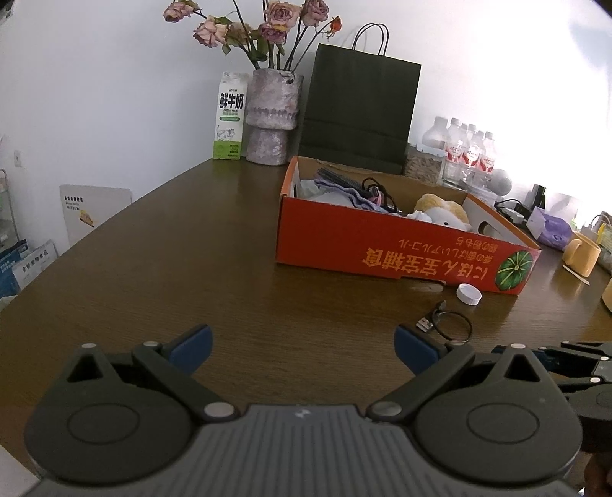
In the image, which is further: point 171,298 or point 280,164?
point 280,164

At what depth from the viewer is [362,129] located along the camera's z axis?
24.63 inches

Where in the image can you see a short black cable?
[447, 325]

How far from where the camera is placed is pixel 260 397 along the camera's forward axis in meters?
0.16

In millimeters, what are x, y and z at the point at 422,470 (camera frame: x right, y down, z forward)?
(21, 39, 38)

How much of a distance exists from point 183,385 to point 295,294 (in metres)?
0.19

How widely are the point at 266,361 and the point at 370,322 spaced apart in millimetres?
98

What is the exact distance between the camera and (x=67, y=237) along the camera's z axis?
0.97m

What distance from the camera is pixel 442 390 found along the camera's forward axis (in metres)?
0.07

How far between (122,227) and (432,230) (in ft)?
1.20

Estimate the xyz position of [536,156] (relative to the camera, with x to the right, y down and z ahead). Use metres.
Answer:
(0.787, -0.336, 0.686)

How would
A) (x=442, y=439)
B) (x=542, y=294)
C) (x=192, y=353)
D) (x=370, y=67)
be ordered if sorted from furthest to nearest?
1. (x=370, y=67)
2. (x=542, y=294)
3. (x=192, y=353)
4. (x=442, y=439)

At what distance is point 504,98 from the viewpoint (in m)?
0.62

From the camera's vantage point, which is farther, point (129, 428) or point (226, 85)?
point (226, 85)

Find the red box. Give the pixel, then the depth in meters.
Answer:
(382,244), 0.273 meters

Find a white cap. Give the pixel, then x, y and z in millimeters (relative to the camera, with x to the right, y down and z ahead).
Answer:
[469,294], at (183, 43, 277)

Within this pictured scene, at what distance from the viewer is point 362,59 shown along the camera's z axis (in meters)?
0.55

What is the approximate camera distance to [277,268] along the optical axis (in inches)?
11.42

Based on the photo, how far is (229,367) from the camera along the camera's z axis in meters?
0.18

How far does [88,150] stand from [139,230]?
0.84 metres
